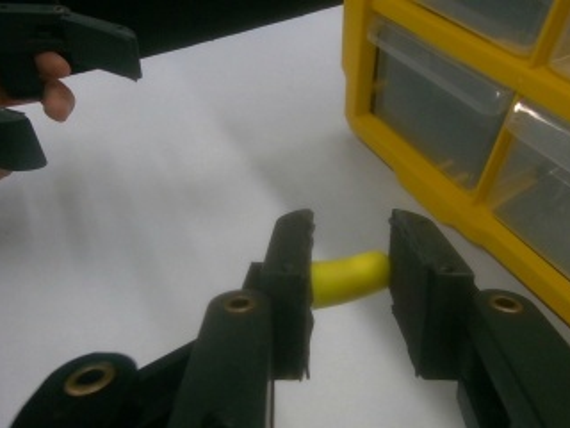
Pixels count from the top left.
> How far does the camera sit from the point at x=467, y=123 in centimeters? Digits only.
23
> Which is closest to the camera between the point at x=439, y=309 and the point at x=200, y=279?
point at x=439, y=309
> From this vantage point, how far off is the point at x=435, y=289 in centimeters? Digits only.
7
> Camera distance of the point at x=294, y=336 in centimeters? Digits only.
7
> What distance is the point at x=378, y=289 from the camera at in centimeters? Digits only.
9
